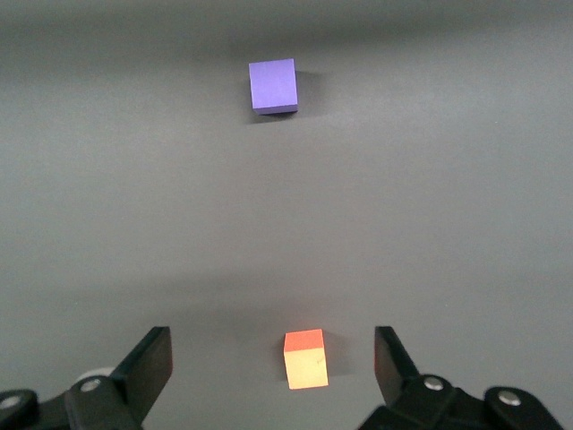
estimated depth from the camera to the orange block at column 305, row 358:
0.516 metres
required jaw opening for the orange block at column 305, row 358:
0.062 metres
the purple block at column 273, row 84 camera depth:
0.460 metres
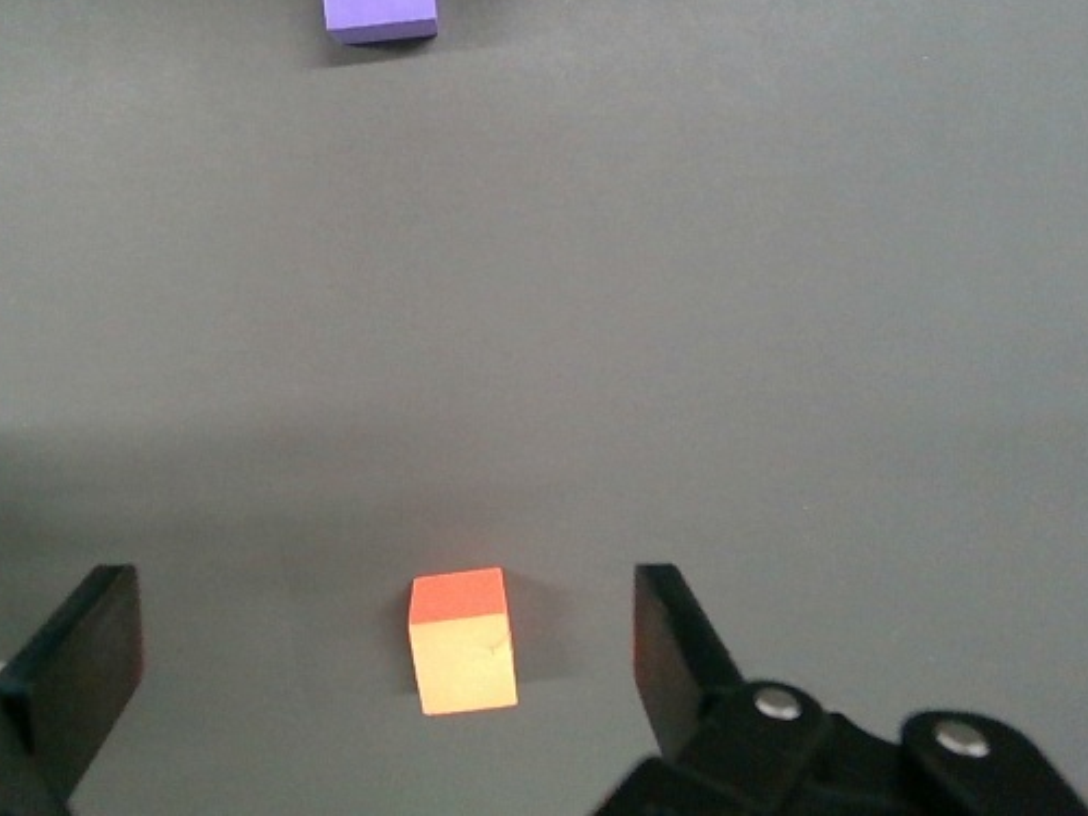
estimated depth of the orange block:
0.514 metres
